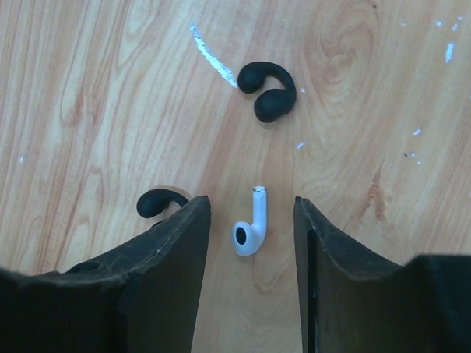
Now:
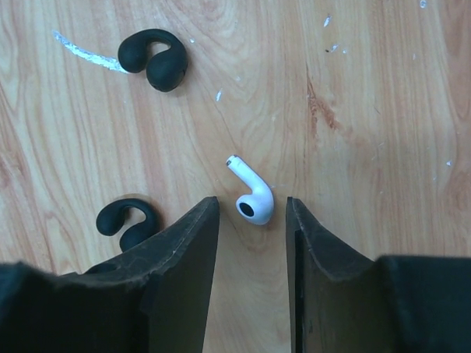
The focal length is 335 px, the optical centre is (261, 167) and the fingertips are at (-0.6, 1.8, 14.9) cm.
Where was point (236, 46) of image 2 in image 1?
[336, 113]
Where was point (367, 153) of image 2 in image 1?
[395, 252]
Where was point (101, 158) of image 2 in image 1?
[171, 145]
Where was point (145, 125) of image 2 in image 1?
[225, 138]
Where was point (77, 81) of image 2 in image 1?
[188, 71]
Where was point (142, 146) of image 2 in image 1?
[212, 153]
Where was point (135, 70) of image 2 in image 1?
[246, 91]
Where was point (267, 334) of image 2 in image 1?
out of view
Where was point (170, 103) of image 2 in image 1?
[256, 130]
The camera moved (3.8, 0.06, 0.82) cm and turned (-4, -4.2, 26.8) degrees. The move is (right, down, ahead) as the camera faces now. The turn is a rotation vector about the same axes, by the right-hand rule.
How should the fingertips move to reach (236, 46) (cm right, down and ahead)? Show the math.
Match in image 1: (336, 113)
Lens distortion: small
With the camera's turn undone = (336, 113) rotated by (4, 4.2, -26.8) degrees = (324, 54)
Disparity in x = 324 - 236 = 88 px
Pixels from centre = 324 - 261 = 63 px
Depth = (focal length × move right - pixels from centre × move ahead) / disparity = (335 × 3.8 - 63 × 0.82) / 88 = (1273 - 51.66) / 88 = 1221.34 / 88 = 13.9 cm
Right of the camera = (x - centre x) × depth / focal length = (236 - 261) × 13.9 / 335 = -1.0 cm
Down from the camera = (y - centre y) × depth / focal length = (46 - 167) × 13.9 / 335 = -5.0 cm
From the fingertips = (right, down, depth) - fingertips = (-1.0, -5.0, 13.9) - (-0.6, 1.8, 14.9) = (-0.4, -6.8, -1.0) cm
Between the fingers? no
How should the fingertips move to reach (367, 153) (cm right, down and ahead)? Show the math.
Match in image 1: (395, 252)
Lens distortion: small
With the camera's turn undone = (395, 252) rotated by (4, 4.2, -26.8) degrees = (442, 154)
Disparity in x = 442 - 367 = 75 px
Pixels from centre = 442 - 261 = 181 px
Depth = (focal length × move right - pixels from centre × move ahead) / disparity = (335 × 3.8 - 181 × 0.82) / 75 = (1273 - 148.42) / 75 = 1124.58 / 75 = 15.0 cm
Right of the camera = (x - centre x) × depth / focal length = (367 - 261) × 15.0 / 335 = 4.7 cm
Down from the camera = (y - centre y) × depth / focal length = (153 - 167) × 15.0 / 335 = -0.6 cm
From the fingertips = (right, down, depth) - fingertips = (4.7, -0.6, 15.0) - (-0.6, 1.8, 14.9) = (5.3, -2.4, 0.1) cm
Between the fingers? no
